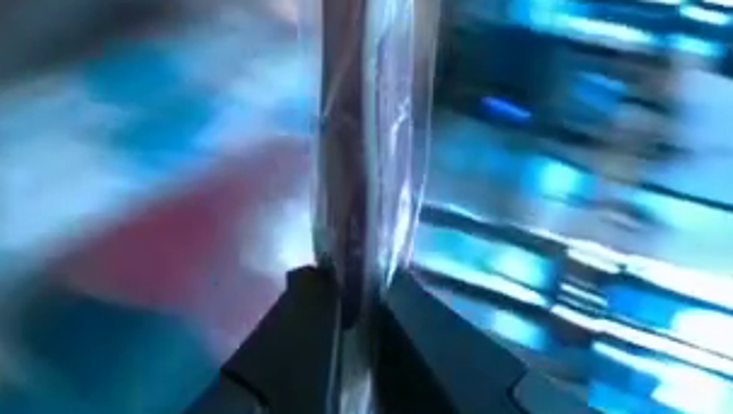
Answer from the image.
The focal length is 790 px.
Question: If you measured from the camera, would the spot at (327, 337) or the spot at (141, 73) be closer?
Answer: Should be the spot at (327, 337).

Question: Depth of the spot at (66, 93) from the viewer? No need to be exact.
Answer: Roughly 25 centimeters from the viewpoint.

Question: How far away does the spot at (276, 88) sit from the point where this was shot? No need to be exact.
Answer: It's 31 centimeters away.

